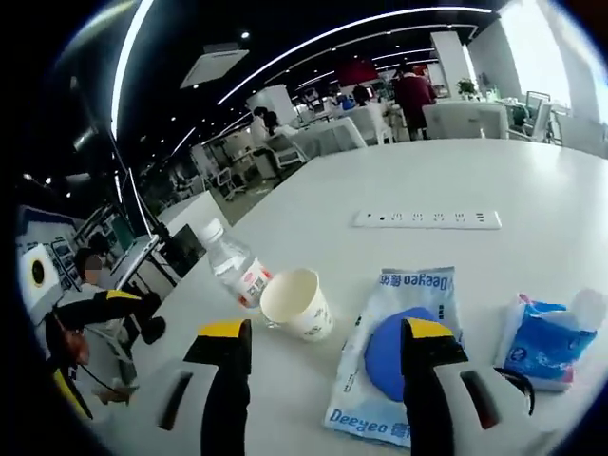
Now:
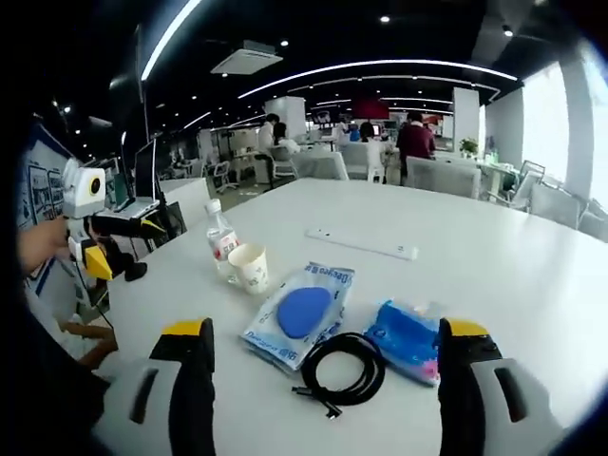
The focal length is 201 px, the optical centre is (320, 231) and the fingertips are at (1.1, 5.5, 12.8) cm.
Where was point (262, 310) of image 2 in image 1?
[342, 371]
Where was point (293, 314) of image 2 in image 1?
[390, 364]
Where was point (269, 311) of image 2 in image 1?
[353, 369]
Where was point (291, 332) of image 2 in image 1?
[397, 394]
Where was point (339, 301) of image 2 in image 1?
[451, 322]
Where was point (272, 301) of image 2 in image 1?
[352, 352]
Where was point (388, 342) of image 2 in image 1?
[532, 364]
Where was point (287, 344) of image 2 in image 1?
[398, 414]
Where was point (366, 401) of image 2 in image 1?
out of view
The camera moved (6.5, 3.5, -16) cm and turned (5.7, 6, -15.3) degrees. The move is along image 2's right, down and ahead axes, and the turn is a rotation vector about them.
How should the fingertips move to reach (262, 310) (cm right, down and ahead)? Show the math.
Match in image 1: (342, 371)
Lens distortion: too large to triangulate
Depth: about 33.2 cm
Right of the camera: about -10.5 cm
Down from the camera: about 14.1 cm
Offset = (right, down, depth) - fingertips = (-10.5, 14.1, 33.2) - (1.1, 5.5, 12.8) = (-11.6, 8.6, 20.4) cm
Between the fingers? no
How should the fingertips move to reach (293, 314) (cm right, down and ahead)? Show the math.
Match in image 1: (390, 364)
Lens distortion: too large to triangulate
Depth: about 32.5 cm
Right of the camera: about -4.8 cm
Down from the camera: about 14.4 cm
Offset = (right, down, depth) - fingertips = (-4.8, 14.4, 32.5) - (1.1, 5.5, 12.8) = (-5.9, 8.9, 19.7) cm
Between the fingers? no
